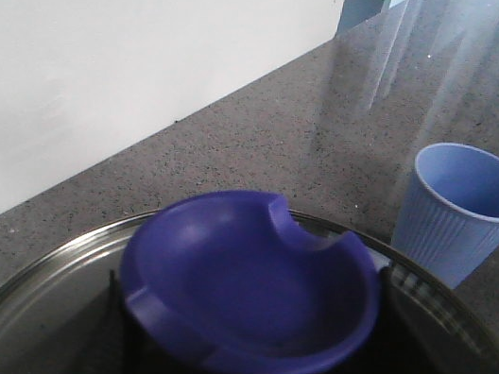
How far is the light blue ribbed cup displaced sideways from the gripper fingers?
17 cm right.
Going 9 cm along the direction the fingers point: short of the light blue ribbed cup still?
Yes.
